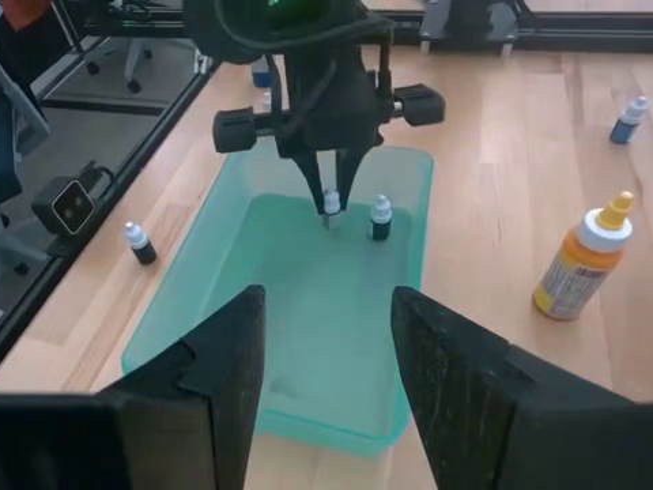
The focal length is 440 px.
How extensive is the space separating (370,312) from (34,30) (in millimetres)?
2819

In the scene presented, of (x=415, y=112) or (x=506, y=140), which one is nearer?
(x=415, y=112)

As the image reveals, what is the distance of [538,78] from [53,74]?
2715 mm

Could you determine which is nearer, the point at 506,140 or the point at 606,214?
the point at 606,214

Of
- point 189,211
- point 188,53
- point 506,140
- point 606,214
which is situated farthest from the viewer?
point 188,53

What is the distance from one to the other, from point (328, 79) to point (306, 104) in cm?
2.2

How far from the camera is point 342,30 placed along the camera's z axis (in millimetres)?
287

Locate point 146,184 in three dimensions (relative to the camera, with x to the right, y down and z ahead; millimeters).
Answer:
(-208, -70, 491)

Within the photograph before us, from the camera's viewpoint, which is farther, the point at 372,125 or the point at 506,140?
the point at 506,140

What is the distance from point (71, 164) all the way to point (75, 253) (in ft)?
5.70

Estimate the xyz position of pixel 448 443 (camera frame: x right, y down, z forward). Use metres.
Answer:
(0.021, 0.035, 0.080)

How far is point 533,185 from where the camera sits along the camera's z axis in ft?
1.51

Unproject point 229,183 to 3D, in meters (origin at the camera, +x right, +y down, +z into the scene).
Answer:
(-0.093, -0.059, 0.412)

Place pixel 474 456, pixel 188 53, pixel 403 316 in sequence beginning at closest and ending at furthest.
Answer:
pixel 474 456
pixel 403 316
pixel 188 53

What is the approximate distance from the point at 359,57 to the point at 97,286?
1.004 feet

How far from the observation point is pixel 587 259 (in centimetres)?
30.7

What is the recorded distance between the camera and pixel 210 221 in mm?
381

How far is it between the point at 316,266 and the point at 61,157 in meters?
1.96

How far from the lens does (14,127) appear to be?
3.778 ft

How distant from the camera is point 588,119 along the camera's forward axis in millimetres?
528

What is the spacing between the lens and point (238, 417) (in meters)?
0.08

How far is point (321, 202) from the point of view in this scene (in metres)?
0.40

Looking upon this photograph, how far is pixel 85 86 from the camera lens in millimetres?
2319
